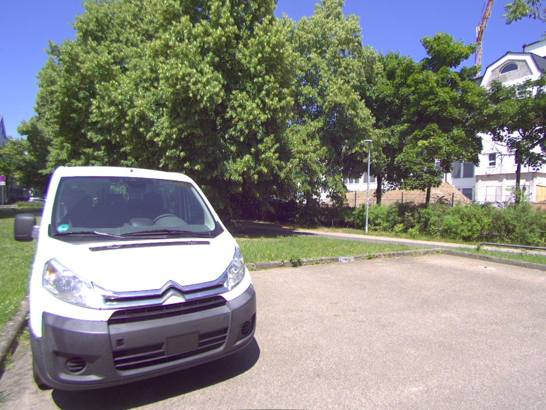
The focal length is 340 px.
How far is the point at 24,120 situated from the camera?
32.9 metres

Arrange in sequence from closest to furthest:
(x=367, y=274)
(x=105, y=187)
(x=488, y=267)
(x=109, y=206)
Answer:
1. (x=105, y=187)
2. (x=109, y=206)
3. (x=367, y=274)
4. (x=488, y=267)

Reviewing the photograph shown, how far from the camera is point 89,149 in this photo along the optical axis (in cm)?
1661

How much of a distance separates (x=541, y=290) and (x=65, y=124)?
2028 centimetres

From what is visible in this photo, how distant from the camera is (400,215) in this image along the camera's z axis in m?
17.4

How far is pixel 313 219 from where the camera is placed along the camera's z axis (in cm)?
2077

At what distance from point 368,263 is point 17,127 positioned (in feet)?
115

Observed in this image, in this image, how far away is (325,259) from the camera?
8.61 meters

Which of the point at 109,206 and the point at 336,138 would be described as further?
the point at 336,138

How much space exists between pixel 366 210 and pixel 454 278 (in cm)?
1139

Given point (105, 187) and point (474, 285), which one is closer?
point (105, 187)

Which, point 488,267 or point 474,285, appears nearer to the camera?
point 474,285

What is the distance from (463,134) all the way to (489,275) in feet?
35.5

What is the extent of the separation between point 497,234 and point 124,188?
1512cm

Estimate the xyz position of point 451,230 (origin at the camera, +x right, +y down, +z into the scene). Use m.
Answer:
(8.83, 1.22, 16.53)

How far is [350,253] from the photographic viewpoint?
9.84 m

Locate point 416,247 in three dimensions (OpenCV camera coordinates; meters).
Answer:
(4.80, 1.36, 11.24)

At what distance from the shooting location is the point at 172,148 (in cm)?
1239

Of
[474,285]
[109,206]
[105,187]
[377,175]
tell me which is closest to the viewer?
[105,187]

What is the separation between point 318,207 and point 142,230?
16.8 meters

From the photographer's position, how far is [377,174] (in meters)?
22.4

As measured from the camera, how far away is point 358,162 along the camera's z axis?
69.9 ft

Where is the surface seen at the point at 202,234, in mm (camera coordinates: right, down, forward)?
(-793, 325, 3799)
